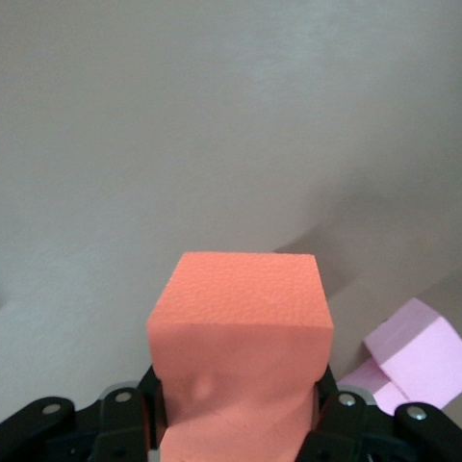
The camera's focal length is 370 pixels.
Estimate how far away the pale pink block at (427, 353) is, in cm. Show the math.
Physical size ≈ 6.2 cm
Edges: (393, 382), (454, 331)
Size in pixels = √((454 − 393)² + (382 − 331)²) = 80 px
Distance = focal length × physical size / size in pixels = 370 × 6.2 / 80 = 28.7 cm
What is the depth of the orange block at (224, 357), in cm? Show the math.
Physical size ≈ 5.8 cm
Edges: (152, 357), (328, 357)
Size in pixels = 328 − 152 = 176 px
Distance = focal length × physical size / size in pixels = 370 × 5.8 / 176 = 12.2 cm
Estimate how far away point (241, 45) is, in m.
0.306
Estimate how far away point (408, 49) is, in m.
0.312
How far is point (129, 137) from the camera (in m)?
0.314
